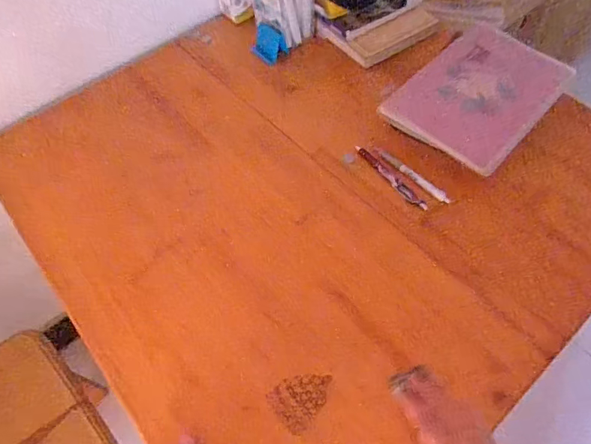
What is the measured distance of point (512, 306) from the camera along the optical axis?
0.517 metres

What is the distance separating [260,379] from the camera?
1.618 ft

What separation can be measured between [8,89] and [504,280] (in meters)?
0.820

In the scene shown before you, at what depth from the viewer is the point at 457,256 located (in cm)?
55.4

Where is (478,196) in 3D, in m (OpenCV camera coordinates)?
(0.244, -0.034, 0.579)

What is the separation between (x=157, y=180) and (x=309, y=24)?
1.309 ft

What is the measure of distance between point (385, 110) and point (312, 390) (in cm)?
39.6

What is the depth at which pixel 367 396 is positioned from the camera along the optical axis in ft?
1.548

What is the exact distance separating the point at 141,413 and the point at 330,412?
208 millimetres

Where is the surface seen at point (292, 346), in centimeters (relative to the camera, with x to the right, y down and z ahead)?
(-0.3, 14.8, 51.4)

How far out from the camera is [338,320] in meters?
0.530

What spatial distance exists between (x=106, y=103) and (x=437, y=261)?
580mm

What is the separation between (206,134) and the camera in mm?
699

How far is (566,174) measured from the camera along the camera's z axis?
0.609 metres

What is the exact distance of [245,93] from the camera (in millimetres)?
745

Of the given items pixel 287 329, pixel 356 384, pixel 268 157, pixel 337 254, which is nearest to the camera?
pixel 356 384

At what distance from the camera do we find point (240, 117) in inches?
28.24

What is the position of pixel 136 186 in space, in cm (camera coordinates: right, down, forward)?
(-23.9, -5.3, 64.9)

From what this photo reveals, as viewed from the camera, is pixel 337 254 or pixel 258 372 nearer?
pixel 258 372

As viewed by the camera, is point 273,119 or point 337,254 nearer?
point 337,254

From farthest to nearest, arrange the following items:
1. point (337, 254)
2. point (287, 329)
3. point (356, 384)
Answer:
point (337, 254) > point (287, 329) > point (356, 384)

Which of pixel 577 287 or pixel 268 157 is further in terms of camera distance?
pixel 268 157

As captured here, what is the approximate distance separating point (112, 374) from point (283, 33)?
0.601 m
